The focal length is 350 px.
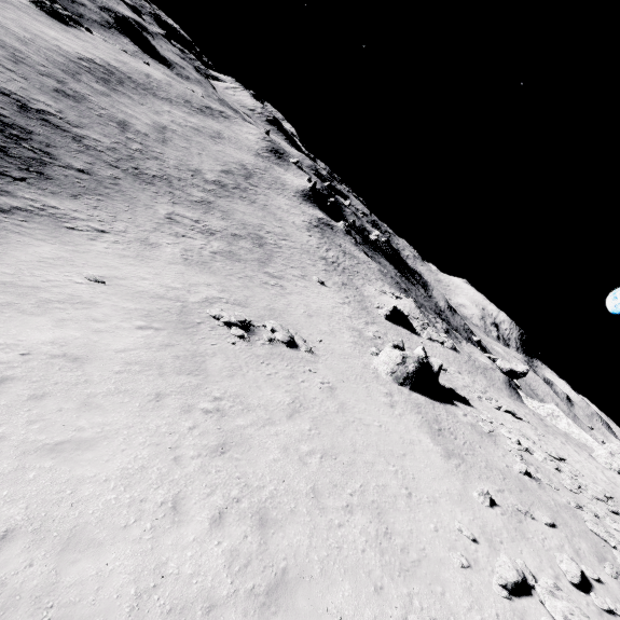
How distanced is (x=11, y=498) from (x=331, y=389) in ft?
44.2

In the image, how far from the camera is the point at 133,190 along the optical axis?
34.0 metres

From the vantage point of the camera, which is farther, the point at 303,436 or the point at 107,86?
the point at 107,86

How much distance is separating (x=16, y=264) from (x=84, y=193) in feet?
47.8

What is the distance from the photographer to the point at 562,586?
1148 cm

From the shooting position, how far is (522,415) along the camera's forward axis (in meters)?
31.6

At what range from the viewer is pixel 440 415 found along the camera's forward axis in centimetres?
2187

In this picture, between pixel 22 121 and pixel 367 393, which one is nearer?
pixel 367 393

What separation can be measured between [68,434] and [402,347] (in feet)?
72.7

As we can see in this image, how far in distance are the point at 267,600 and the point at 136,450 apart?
495 centimetres

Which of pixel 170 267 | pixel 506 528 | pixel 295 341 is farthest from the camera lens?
pixel 170 267

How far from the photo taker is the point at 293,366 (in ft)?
63.2

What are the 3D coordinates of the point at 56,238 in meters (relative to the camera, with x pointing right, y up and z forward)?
(-14.66, 4.13, 19.64)

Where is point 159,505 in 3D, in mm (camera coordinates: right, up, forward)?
(-3606, -4651, 8355)

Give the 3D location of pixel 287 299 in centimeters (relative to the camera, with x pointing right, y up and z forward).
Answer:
(-211, 104, 3211)

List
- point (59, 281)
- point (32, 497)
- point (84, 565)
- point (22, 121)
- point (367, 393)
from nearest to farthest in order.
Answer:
point (84, 565)
point (32, 497)
point (59, 281)
point (367, 393)
point (22, 121)

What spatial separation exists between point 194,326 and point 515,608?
16.3 metres

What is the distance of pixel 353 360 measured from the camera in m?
24.6

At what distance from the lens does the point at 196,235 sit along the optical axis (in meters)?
35.3

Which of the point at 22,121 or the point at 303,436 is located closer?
the point at 303,436

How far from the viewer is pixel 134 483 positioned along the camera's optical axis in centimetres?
861

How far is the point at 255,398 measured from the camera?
14.5 meters

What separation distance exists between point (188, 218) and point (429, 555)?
1460 inches
